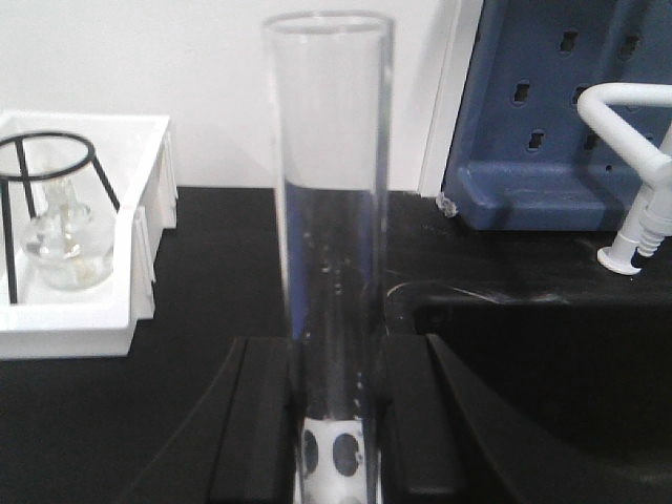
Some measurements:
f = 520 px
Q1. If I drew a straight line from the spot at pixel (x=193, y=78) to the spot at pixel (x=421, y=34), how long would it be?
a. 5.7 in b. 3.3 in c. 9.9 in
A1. c.

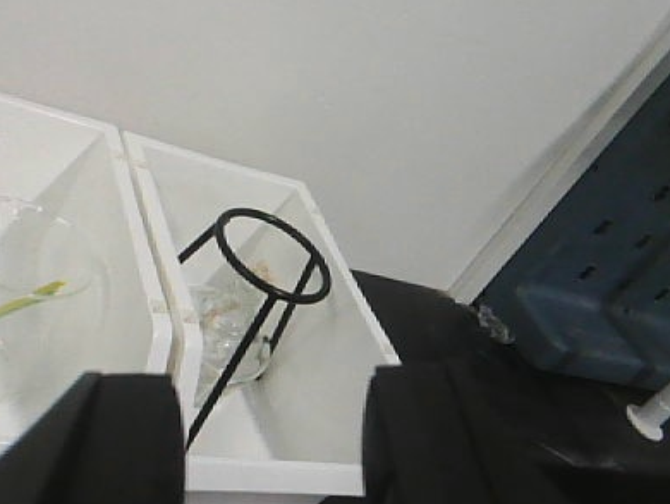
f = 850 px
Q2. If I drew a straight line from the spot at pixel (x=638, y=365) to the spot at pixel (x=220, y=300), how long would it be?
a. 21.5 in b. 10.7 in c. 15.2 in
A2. a.

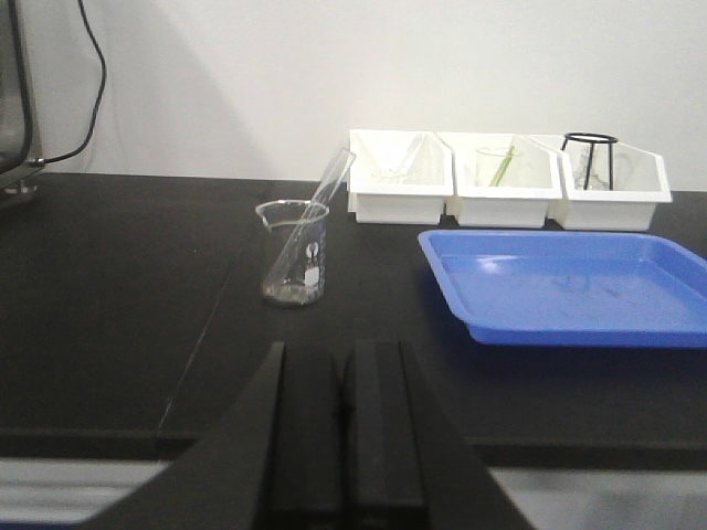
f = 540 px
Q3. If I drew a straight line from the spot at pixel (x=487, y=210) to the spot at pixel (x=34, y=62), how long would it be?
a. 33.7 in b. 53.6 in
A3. a.

